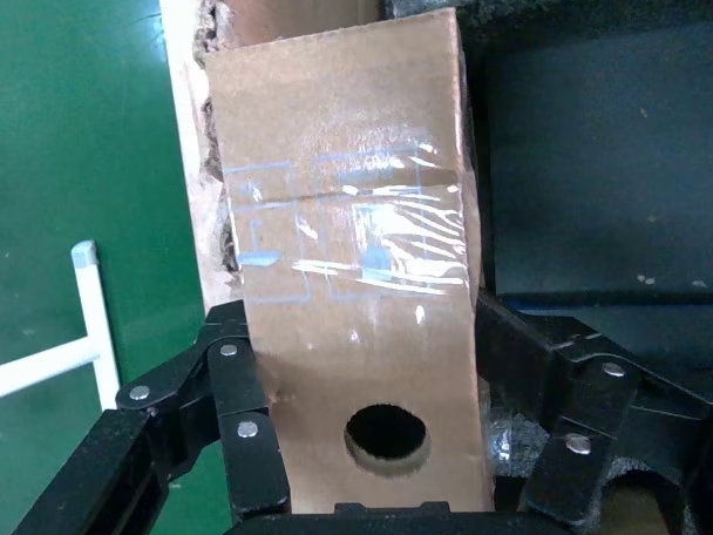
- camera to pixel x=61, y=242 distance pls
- Maybe 443mm.
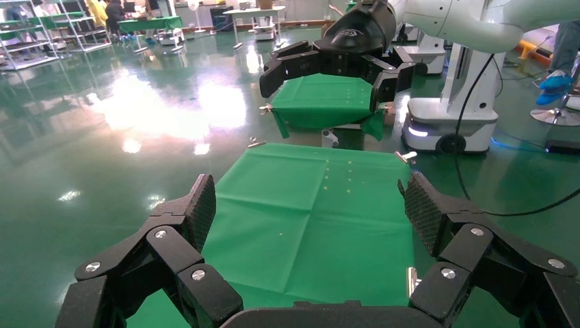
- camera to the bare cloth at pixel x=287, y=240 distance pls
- Maybe 732mm.
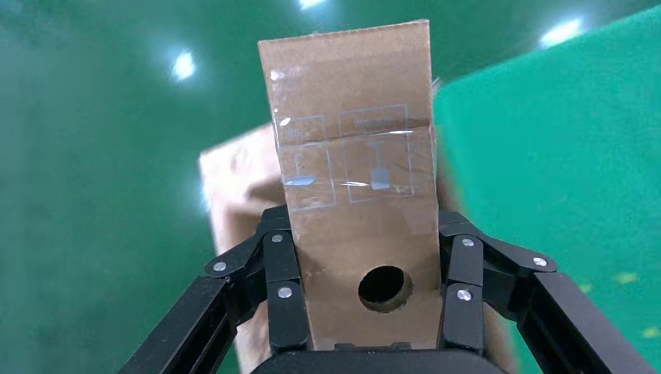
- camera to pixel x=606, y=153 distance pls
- Maybe 500mm.
